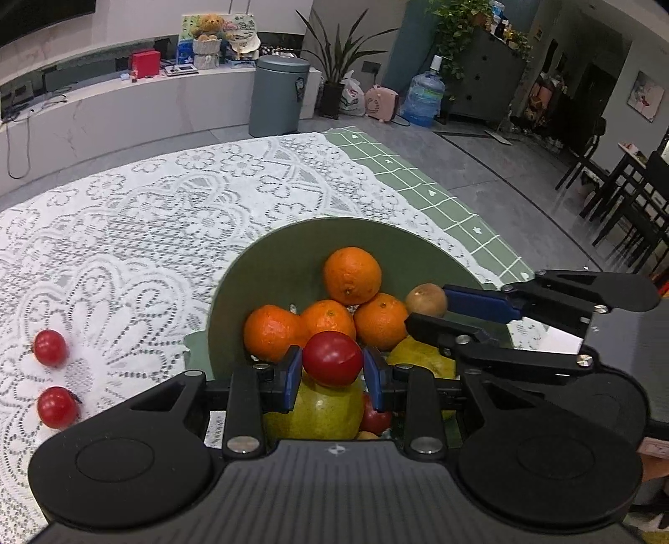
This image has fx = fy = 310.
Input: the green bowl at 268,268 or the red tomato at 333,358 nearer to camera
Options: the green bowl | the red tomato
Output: the red tomato
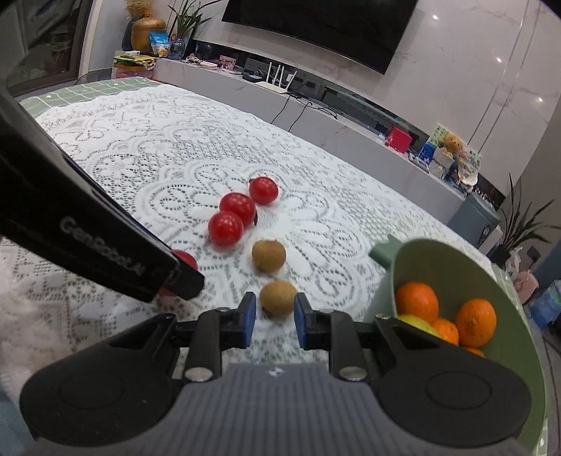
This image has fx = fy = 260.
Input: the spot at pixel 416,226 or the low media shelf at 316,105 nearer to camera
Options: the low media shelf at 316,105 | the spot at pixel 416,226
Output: the spot at pixel 416,226
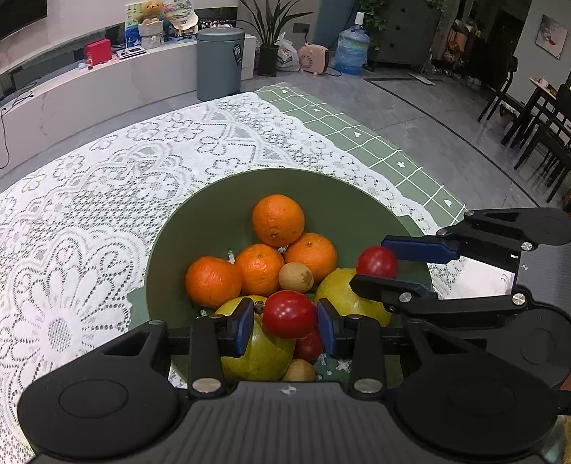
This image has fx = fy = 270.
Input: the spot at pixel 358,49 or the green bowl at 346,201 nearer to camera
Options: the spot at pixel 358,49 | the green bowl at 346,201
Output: the green bowl at 346,201
